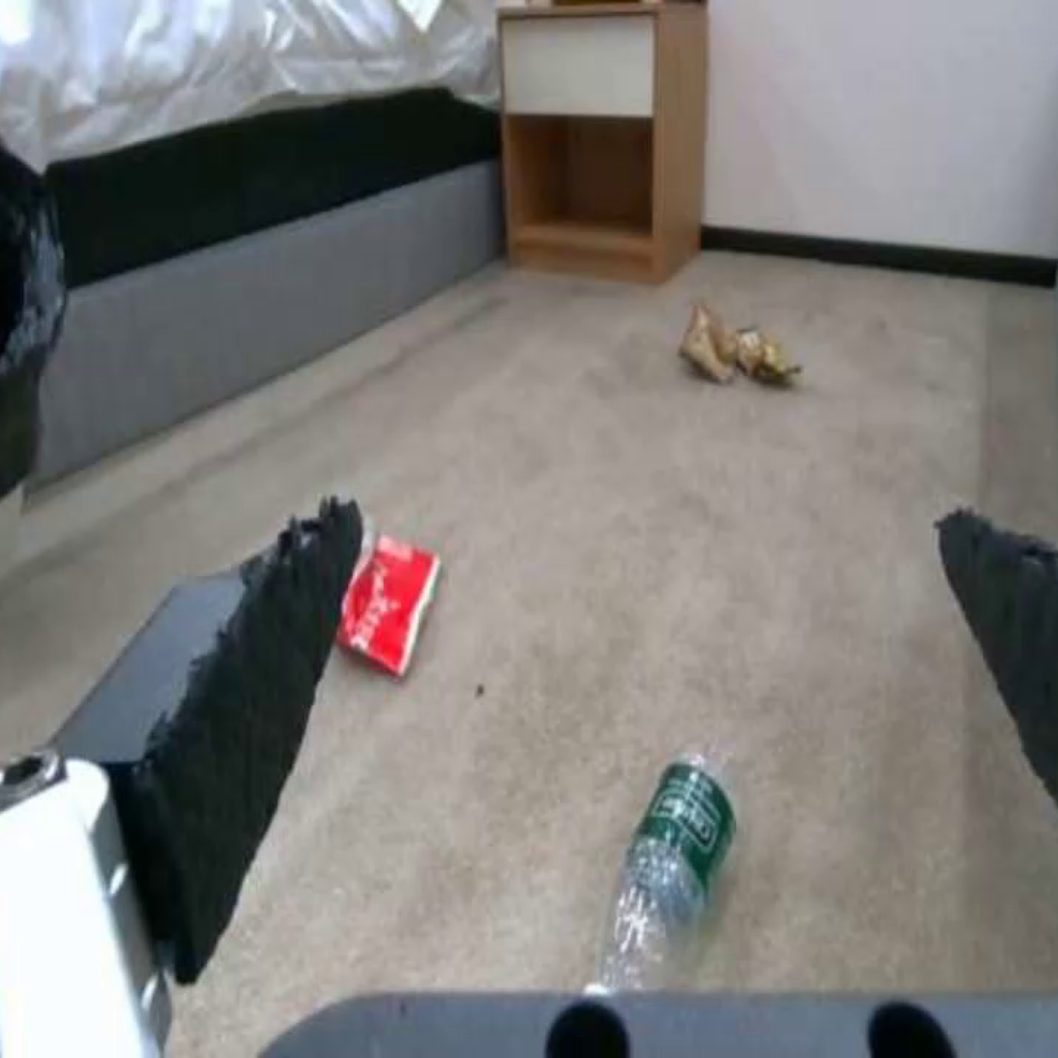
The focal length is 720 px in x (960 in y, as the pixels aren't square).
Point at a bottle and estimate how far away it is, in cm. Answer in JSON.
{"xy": [685, 832], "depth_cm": 47.6}
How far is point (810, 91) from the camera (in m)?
1.686
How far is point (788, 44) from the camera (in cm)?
167.6
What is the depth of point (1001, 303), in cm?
153.2
